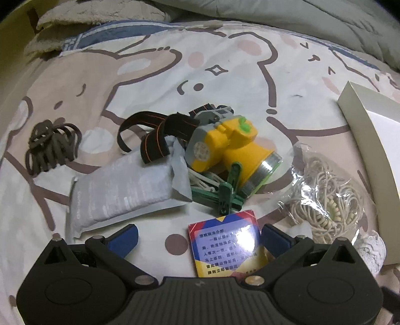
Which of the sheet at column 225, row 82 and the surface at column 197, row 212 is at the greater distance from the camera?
sheet at column 225, row 82

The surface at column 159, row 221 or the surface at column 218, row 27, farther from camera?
surface at column 218, row 27

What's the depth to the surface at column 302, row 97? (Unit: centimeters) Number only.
22.8

